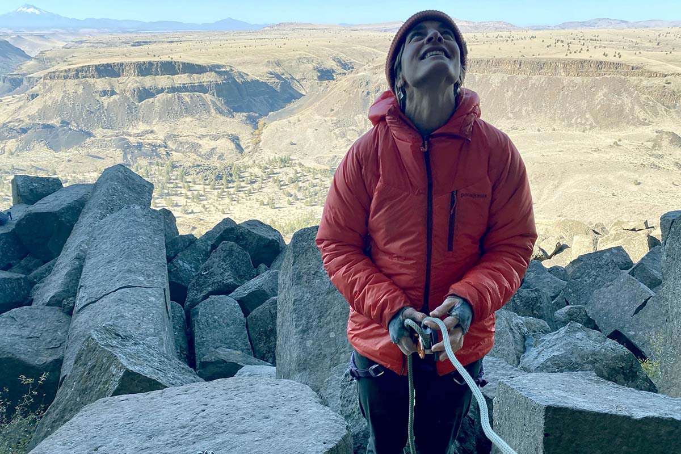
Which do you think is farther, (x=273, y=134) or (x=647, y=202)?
(x=273, y=134)

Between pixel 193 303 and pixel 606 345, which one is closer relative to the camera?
pixel 606 345

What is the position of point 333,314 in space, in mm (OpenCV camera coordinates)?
(-50, 673, 4441)

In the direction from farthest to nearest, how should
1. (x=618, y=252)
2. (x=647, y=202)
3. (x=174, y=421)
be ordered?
1. (x=647, y=202)
2. (x=618, y=252)
3. (x=174, y=421)

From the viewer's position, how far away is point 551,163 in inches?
1527

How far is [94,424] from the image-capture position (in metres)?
2.90

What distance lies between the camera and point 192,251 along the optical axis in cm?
826

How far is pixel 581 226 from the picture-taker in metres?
15.7

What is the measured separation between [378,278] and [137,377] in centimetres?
203

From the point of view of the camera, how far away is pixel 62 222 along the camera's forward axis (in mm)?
7887

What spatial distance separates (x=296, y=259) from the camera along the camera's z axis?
4762 mm

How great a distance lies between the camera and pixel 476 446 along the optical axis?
326 centimetres

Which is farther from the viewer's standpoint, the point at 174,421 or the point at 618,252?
the point at 618,252

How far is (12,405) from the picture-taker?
15.5 ft

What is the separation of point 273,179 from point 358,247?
5426cm

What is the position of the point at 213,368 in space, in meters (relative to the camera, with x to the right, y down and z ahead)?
(-1.17, 1.30, 5.32)

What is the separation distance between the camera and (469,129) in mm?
2197

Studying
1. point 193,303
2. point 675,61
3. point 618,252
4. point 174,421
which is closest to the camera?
point 174,421

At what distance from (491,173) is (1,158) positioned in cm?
7722

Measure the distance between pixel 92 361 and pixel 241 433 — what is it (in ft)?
5.47

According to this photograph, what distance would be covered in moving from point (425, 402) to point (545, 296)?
4.70m

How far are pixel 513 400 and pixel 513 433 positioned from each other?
6.8 inches

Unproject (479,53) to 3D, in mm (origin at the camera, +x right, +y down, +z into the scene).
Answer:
(18527, -23055, 77000)
